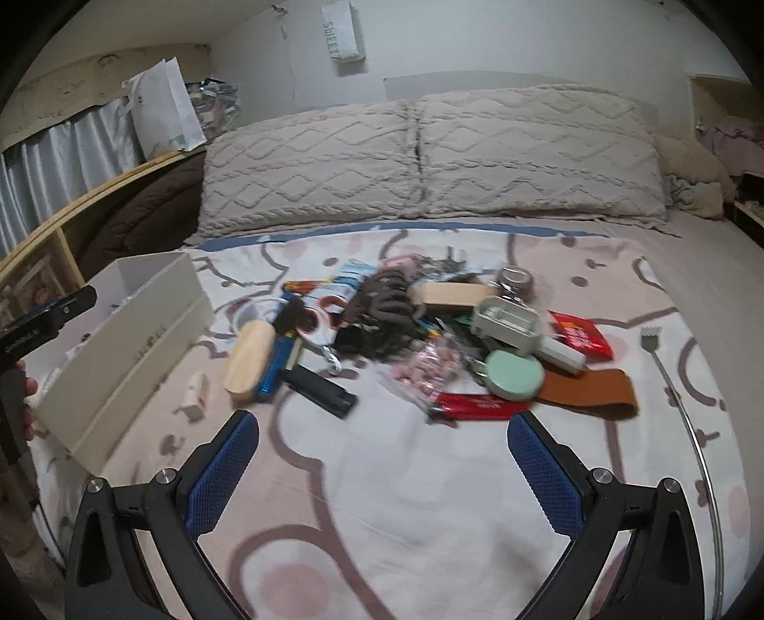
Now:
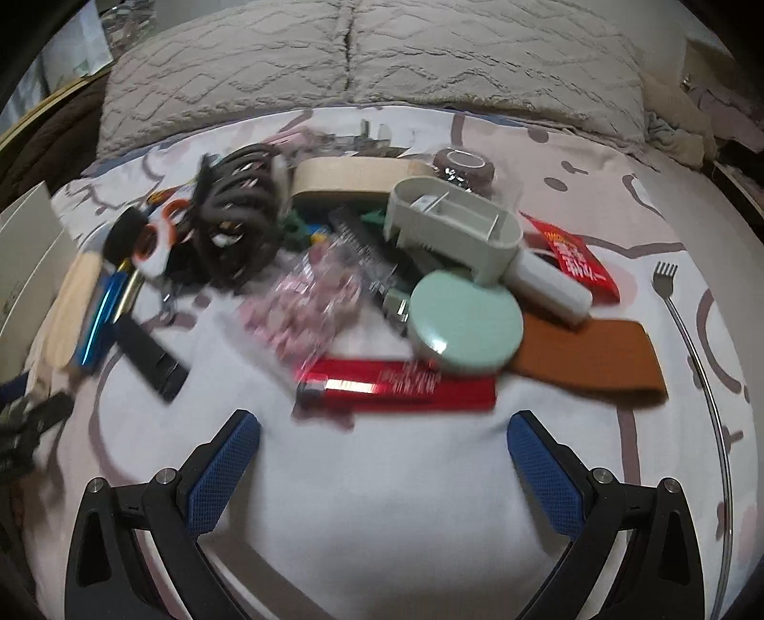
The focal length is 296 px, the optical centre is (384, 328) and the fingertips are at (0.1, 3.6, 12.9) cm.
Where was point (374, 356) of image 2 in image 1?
[467, 393]
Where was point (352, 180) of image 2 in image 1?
[450, 298]
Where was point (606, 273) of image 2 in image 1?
[604, 341]
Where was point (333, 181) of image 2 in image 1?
[439, 298]
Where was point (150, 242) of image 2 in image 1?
[312, 323]
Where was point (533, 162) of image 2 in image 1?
[564, 265]
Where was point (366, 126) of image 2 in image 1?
[449, 250]
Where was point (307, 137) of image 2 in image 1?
[414, 261]
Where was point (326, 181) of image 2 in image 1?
[435, 298]
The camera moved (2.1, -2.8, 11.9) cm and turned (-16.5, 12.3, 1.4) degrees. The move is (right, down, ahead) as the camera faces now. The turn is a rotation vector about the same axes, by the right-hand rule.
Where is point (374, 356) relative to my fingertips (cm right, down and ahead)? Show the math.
Match in image 1: (467, 393)
Lens distortion: too large to triangulate
Depth ≈ 12.4 cm
Right of the camera = (x - centre x) * depth / focal length = (374 - 384) * 12.4 / 296 = -0.4 cm
Down from the camera = (y - centre y) * depth / focal length = (356 - 328) * 12.4 / 296 = 1.2 cm
From the fingertips = (right, down, depth) - fingertips = (-0.4, 1.2, 12.4) - (0.1, 3.6, 12.9) = (-0.5, -2.4, -0.5) cm
Between the fingers? no
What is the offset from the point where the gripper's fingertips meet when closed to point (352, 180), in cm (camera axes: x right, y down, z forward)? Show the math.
Match in image 1: (450, 298)
Lens distortion: too large to triangulate
Depth ≈ 14.3 cm
Right of the camera ≈ -1.7 cm
Down from the camera ≈ -7.9 cm
From the fingertips = (right, down, depth) - fingertips = (-1.7, -7.9, 14.3) - (0.1, 3.6, 12.9) = (-1.8, -11.5, 1.4) cm
Between the fingers? no
